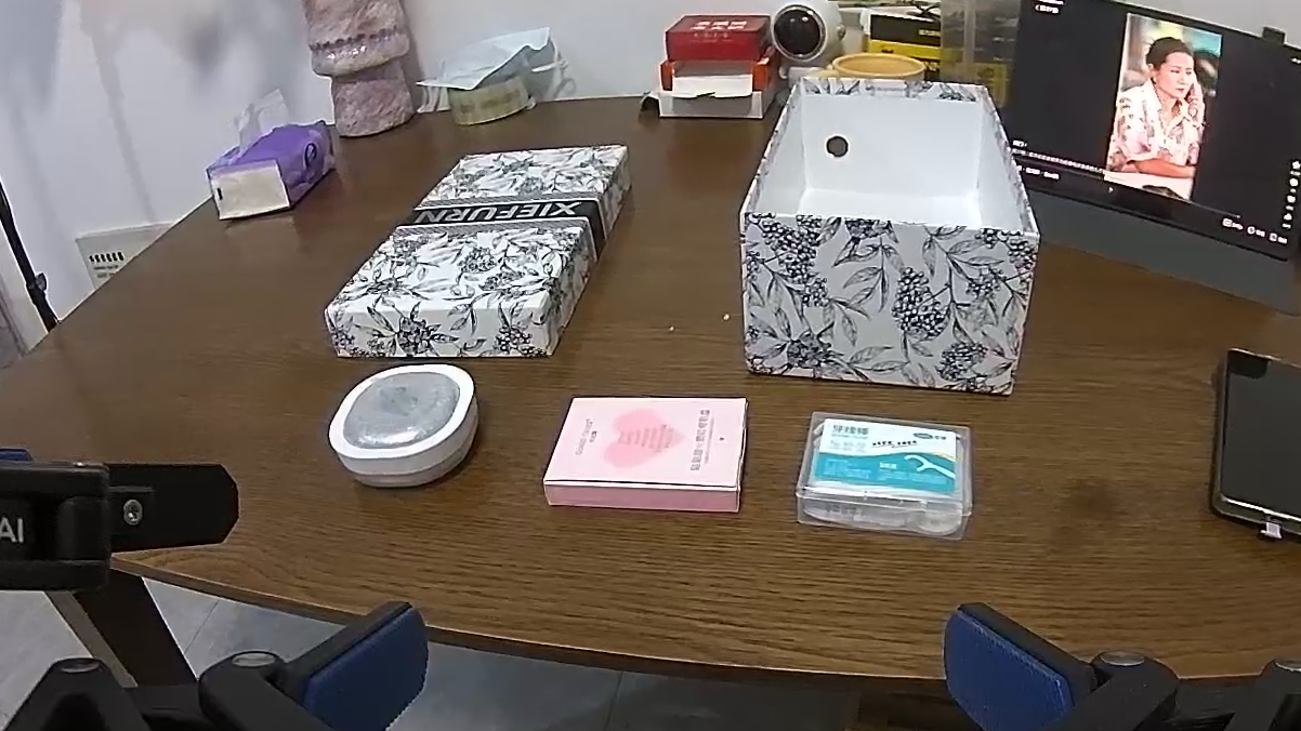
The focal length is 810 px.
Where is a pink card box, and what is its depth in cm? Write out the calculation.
Location: (647, 452)
Edges: (552, 451), (742, 456)
Apparent size = √((742 − 552)² + (456 − 451)²) = 190 px
Real size ≈ 9.4 cm
Distance = focal length × real size / apparent size = 810 × 9.4 / 190 = 40.1 cm
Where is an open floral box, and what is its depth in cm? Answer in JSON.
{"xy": [891, 250], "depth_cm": 39.4}
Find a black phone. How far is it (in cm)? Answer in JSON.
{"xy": [1273, 444], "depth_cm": 35.9}
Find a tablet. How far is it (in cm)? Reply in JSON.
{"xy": [1165, 133], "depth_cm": 57.4}
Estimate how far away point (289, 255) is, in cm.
66.8
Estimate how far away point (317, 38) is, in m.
0.853
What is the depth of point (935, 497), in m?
0.344
